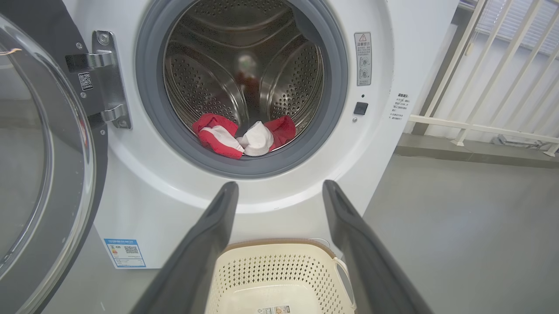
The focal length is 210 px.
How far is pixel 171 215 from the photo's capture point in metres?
0.417

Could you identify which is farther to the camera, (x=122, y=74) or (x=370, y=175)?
(x=370, y=175)

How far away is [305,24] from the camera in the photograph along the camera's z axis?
1.041ft

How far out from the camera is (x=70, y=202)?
0.648 ft

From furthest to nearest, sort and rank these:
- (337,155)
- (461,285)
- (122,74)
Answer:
(461,285) > (337,155) > (122,74)

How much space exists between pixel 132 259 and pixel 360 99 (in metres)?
0.594

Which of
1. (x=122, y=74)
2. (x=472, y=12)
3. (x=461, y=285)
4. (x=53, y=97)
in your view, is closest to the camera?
(x=53, y=97)

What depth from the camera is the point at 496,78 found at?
1116 mm

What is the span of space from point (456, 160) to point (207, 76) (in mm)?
1505

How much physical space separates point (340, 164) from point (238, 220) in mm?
242

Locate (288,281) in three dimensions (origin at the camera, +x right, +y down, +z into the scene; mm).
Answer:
(23, 293, 540)

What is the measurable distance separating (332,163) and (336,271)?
0.240 metres

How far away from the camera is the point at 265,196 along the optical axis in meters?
0.446

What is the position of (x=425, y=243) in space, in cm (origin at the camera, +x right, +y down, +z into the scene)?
(51.6, 26.7, 73.8)

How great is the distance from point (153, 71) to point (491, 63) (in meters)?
1.620

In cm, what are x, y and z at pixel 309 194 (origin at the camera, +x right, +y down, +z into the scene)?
(6.2, 5.5, 44.2)

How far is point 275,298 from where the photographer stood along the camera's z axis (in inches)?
20.06

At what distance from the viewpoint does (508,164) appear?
130.0 centimetres

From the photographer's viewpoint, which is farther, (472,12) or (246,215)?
(472,12)

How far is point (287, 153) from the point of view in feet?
1.380

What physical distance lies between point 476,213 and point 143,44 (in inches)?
51.48

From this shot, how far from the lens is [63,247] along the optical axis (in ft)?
0.619

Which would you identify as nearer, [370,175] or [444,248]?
[370,175]
